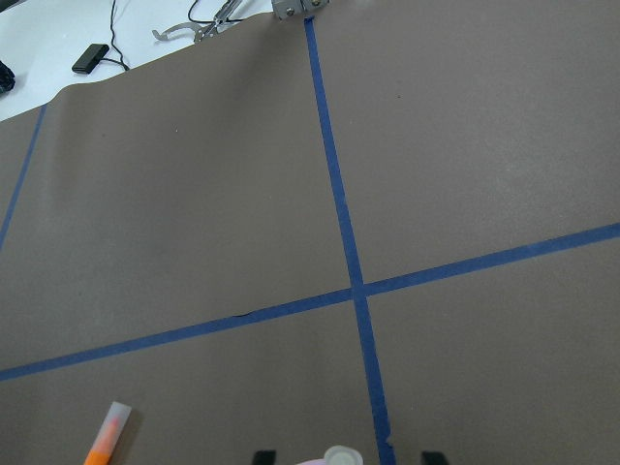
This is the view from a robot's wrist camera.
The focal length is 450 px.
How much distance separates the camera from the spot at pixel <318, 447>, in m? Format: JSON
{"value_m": 0.294}
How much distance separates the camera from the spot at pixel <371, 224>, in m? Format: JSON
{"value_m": 0.365}
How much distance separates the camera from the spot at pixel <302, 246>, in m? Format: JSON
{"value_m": 0.376}
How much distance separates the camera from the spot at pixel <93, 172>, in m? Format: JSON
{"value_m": 0.524}
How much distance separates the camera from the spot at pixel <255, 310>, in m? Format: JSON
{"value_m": 0.361}
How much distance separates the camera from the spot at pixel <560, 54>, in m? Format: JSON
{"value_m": 0.387}
